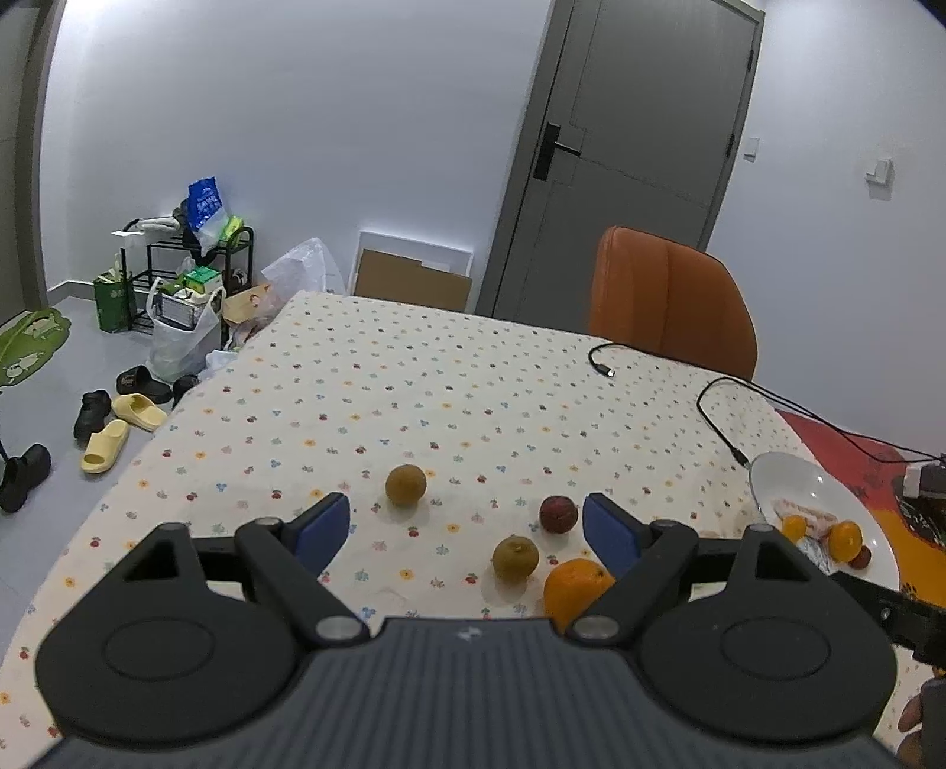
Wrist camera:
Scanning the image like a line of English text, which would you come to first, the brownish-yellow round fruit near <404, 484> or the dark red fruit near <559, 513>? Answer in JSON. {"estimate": "the brownish-yellow round fruit"}
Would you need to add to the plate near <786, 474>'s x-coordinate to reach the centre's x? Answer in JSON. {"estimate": "no"}
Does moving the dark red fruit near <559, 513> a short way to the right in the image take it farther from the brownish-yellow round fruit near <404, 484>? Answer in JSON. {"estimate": "yes"}
